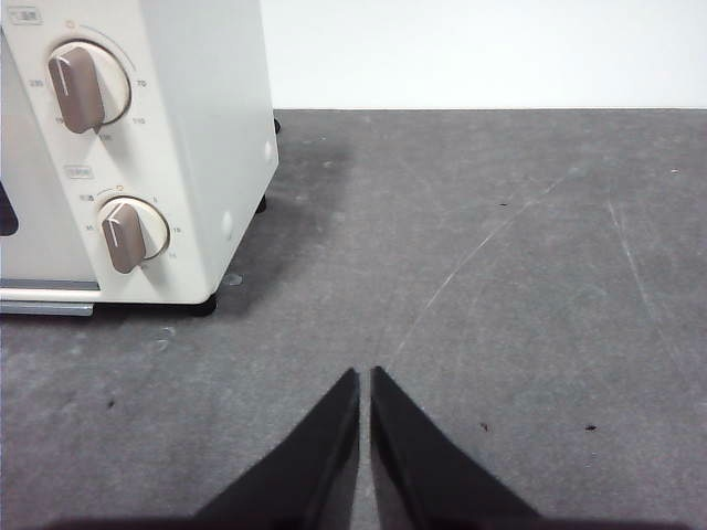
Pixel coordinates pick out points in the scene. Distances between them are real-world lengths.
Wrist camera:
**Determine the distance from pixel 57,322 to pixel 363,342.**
around 194mm

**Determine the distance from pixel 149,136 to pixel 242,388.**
around 137mm

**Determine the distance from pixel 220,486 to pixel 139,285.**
around 123mm

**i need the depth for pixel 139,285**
around 283mm

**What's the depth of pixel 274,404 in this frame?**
around 262mm

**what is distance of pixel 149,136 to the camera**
around 232mm

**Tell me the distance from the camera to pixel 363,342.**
around 301mm

